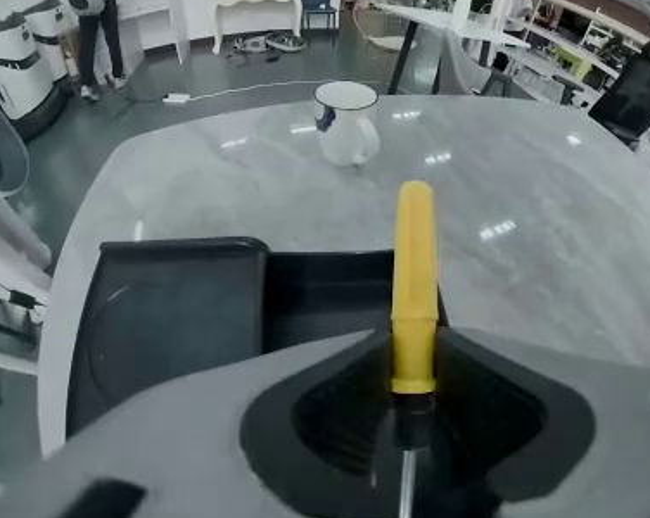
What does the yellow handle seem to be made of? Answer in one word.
Plastic

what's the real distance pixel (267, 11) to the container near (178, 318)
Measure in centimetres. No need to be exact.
357

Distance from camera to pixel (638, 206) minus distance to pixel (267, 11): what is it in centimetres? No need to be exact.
-203

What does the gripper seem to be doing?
Holding a yellow-handled tool

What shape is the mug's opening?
The mug's opening is round.

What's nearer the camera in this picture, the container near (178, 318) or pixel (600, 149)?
container near (178, 318)

